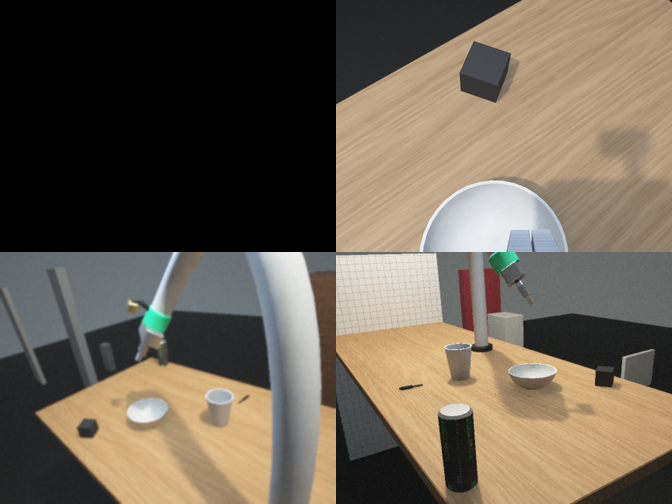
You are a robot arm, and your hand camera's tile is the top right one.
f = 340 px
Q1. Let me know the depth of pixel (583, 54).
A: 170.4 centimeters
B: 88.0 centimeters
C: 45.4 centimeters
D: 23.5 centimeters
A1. C

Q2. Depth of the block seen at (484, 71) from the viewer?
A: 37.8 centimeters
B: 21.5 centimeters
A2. A

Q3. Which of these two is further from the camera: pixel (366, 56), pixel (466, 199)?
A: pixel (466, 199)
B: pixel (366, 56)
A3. B

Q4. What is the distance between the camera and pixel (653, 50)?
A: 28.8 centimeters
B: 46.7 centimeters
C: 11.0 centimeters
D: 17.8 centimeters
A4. B

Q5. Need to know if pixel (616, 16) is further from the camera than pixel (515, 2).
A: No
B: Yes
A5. A

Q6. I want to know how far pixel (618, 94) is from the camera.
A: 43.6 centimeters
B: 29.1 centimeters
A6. A

